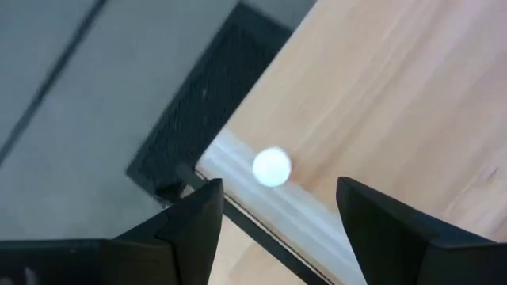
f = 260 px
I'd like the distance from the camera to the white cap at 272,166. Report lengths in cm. Around 17.8 cm.
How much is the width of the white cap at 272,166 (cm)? Around 2.6 cm.
